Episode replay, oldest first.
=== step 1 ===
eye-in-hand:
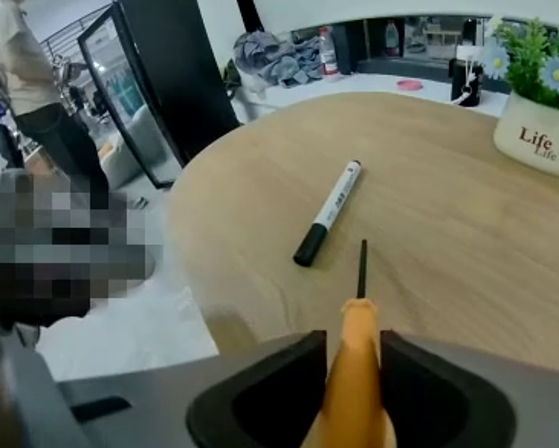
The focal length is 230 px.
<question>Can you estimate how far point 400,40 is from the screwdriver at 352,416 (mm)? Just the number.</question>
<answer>1441</answer>
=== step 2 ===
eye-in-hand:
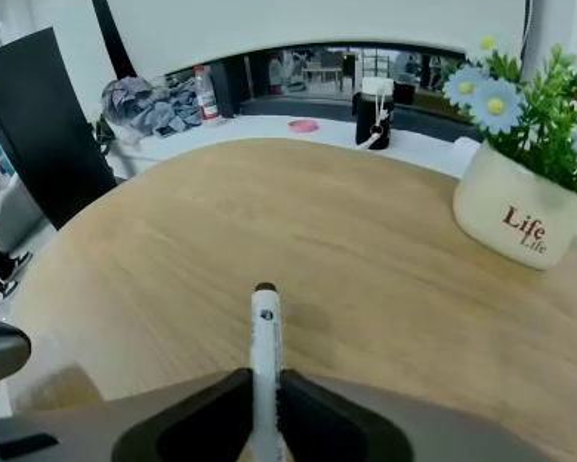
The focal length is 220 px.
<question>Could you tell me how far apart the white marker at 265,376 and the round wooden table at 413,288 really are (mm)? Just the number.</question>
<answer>119</answer>
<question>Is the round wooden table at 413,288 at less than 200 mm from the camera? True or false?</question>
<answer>True.</answer>
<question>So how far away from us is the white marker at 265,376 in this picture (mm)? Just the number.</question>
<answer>94</answer>
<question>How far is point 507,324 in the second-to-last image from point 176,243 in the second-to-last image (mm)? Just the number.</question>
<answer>330</answer>
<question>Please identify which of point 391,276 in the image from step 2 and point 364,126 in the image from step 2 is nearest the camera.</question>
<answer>point 391,276 in the image from step 2</answer>
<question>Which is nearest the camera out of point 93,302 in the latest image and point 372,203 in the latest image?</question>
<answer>point 93,302 in the latest image</answer>
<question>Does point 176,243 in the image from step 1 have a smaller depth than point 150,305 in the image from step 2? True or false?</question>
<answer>False.</answer>
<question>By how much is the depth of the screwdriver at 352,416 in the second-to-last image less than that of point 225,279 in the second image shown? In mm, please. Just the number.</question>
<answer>89</answer>
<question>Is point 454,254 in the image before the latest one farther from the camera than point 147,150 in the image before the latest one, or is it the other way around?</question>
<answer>point 147,150 in the image before the latest one</answer>
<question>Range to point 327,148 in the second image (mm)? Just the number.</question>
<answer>346</answer>
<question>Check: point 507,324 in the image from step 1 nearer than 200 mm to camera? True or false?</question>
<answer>True.</answer>
